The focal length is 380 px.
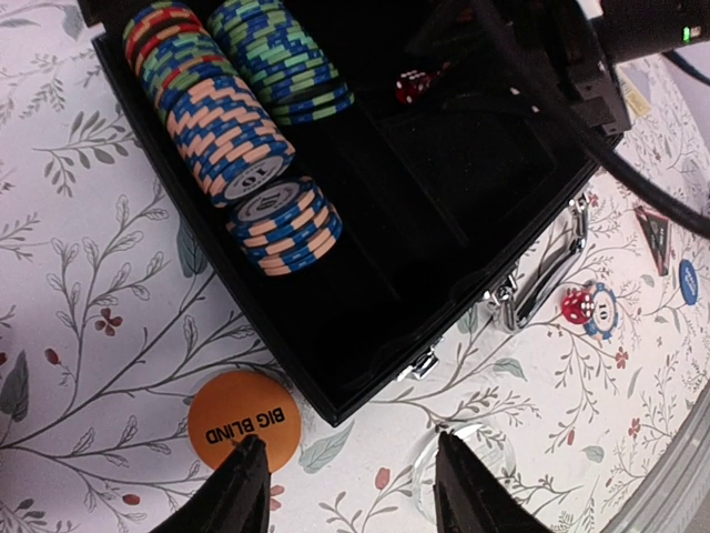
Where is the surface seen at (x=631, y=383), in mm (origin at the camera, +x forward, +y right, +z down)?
(226, 216, 94)

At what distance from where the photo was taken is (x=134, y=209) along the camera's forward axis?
15.2 cm

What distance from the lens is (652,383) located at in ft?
0.77

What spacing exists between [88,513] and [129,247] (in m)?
0.13

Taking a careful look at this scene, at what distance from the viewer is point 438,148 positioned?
0.662 ft

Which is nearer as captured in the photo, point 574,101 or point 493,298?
point 574,101

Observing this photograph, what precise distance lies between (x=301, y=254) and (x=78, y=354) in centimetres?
11.0

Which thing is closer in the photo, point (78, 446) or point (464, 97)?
point (78, 446)

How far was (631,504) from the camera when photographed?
0.678ft

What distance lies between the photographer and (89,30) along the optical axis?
0.16 metres

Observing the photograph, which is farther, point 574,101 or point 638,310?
point 638,310

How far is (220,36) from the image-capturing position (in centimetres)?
15.0

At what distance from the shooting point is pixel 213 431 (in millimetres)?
140

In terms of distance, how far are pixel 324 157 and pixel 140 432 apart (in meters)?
0.15

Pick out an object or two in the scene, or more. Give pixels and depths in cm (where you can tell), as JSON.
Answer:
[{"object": "silver handle", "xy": [544, 279], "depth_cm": 20.6}, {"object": "clear disc", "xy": [494, 453]}, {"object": "red die", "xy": [576, 305], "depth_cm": 20.8}]

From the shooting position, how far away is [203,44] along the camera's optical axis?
13.3 centimetres

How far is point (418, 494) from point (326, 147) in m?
0.17

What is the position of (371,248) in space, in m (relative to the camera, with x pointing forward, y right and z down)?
(0.163, 0.008, -0.006)
